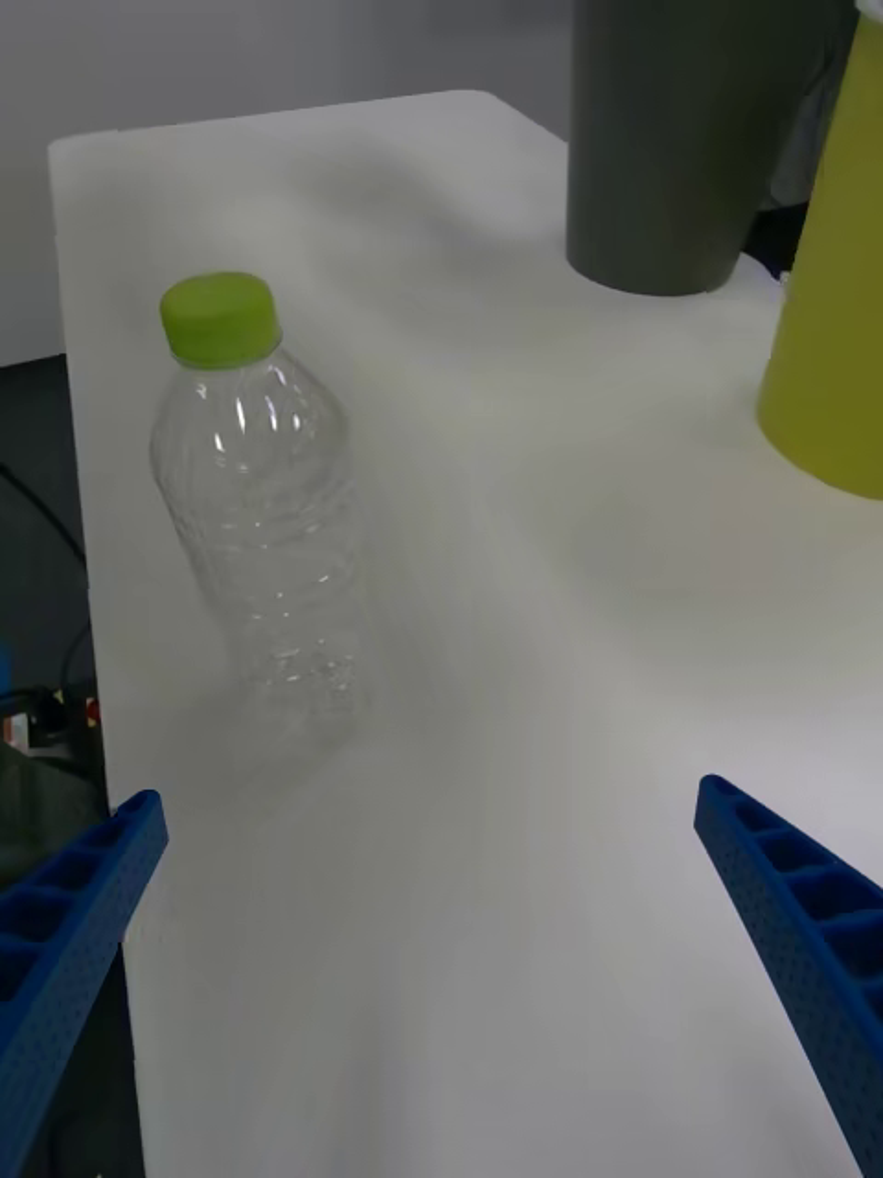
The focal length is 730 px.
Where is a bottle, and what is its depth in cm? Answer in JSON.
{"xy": [267, 536], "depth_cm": 23.2}
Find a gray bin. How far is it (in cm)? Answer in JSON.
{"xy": [672, 150], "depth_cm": 53.2}
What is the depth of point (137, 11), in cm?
148.4
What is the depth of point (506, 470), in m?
0.466
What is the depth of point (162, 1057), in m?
0.245
